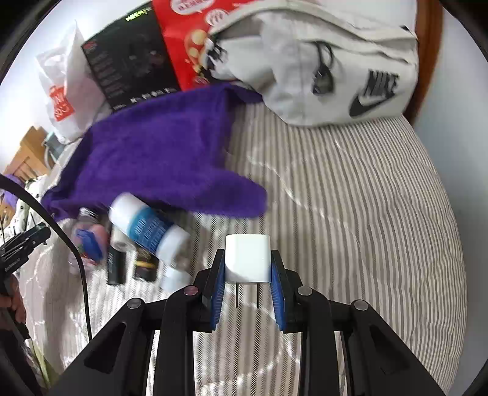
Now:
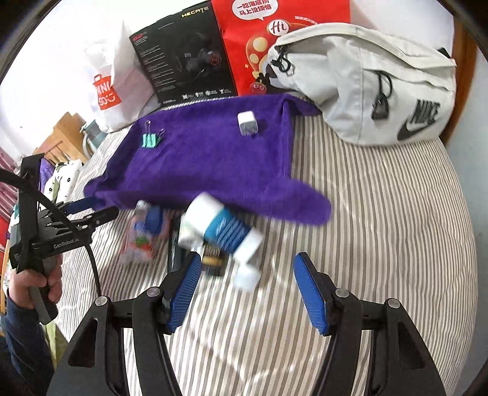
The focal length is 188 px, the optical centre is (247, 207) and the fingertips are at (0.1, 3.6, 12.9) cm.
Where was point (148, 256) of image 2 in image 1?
[90, 264]
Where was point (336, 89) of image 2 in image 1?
[270, 67]
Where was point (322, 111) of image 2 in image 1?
[262, 95]
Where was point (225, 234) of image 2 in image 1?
[145, 234]
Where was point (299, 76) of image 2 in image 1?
[233, 61]
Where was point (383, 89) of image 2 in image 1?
[323, 59]
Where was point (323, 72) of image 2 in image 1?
[258, 53]
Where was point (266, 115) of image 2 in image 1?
[204, 108]
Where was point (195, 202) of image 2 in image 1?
[117, 203]
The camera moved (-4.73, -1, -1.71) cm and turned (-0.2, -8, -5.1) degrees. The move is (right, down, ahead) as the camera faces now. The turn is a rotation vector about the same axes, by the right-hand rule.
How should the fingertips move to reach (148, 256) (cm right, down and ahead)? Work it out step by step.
Match in image 1: (90, 264)
Lens distortion: too large to triangulate
Depth ≈ 20.3 cm
Right of the camera ≈ -12.3 cm
Down from the camera ≈ 6.1 cm
Offset = (right, down, depth) - fingertips = (-12.3, 6.1, 20.3) - (0.1, 3.6, 12.9) = (-12.4, 2.5, 7.4) cm
Between the fingers? no
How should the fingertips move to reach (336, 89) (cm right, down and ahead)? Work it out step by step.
Match in image 1: (270, 67)
Lens distortion: too large to triangulate
Depth ≈ 19.8 cm
Right of the camera ≈ 12.0 cm
Down from the camera ≈ -16.1 cm
Offset = (right, down, depth) - fingertips = (12.0, -16.1, 19.8) - (0.1, 3.6, 12.9) = (11.9, -19.7, 6.9) cm
Between the fingers? no
